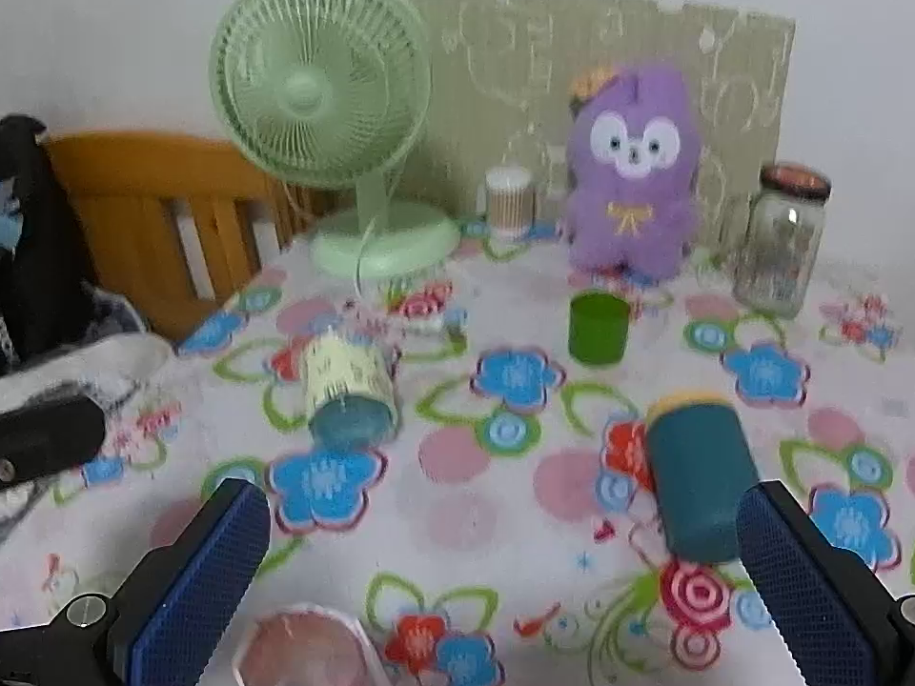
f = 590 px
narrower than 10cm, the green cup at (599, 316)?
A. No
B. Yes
B
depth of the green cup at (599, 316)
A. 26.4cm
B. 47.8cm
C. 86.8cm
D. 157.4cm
B
